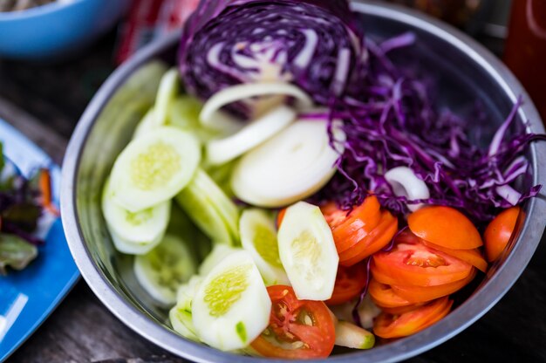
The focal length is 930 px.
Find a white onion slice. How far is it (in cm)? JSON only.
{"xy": [244, 94], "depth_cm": 59.2}
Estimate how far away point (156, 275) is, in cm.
56.9
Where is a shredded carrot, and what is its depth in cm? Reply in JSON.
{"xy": [47, 192], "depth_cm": 61.5}
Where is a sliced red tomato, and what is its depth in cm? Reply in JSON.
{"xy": [418, 265], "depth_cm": 50.2}
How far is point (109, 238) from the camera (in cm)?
57.1
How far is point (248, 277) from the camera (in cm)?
49.8
